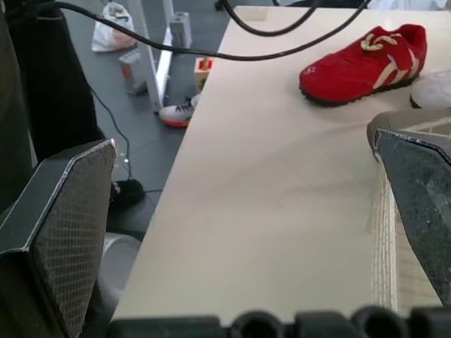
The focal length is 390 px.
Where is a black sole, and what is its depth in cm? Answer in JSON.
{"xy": [312, 98], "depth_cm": 46.8}
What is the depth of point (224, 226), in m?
0.35
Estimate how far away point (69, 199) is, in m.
0.07
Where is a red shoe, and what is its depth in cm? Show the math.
Pixel: (385, 60)
Opposite edges: (299, 84), (426, 46)
Apparent size = sqrt((426 - 299)^2 + (84 - 46)^2) = 133 px
True size: about 15.9 cm
Distance from the camera = focal length * true size / apparent size = 390 * 15.9 / 133 = 46.6 cm
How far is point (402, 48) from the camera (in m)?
0.45
